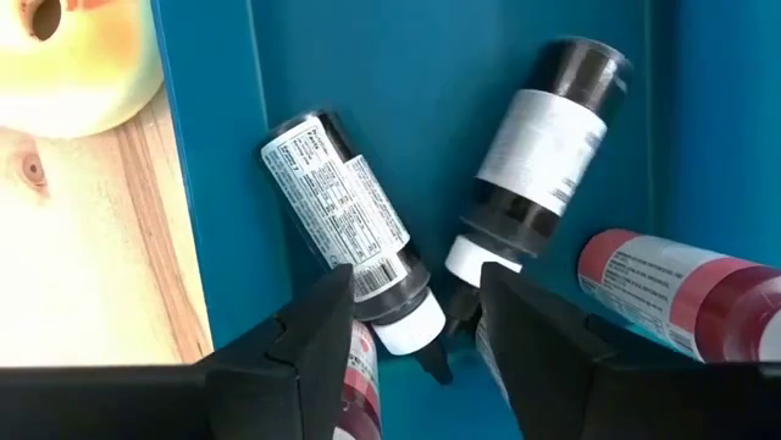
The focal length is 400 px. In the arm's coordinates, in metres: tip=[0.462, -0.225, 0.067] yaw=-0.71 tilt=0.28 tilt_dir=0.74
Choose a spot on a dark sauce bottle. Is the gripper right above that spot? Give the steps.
Dark sauce bottle: at (354, 235)
Spot straight below the gripper: (411, 259)
Gap right in the image ≈ -0.021 m
Gap up in the image ≈ 0.011 m
Image right, in the arm's axes = (cos(yaw), sin(yaw)) = (cos(-0.71), sin(-0.71)) = (0.758, -0.652)
Image up, in the arm's axes = (-sin(yaw), cos(yaw)) = (0.652, 0.758)
Move = gap right × image right + gap up × image up = -0.021 × (0.758, -0.652) + 0.011 × (0.652, 0.758) = (-0.009, 0.022) m
New position = tip + move = (0.462, -0.225) + (-0.009, 0.022) = (0.453, -0.203) m
Distance to move = √((-0.009)² + 0.022²) = 0.024 m
Lined up (within 0.02 m)? 0.024 ≥ 0.02, so no
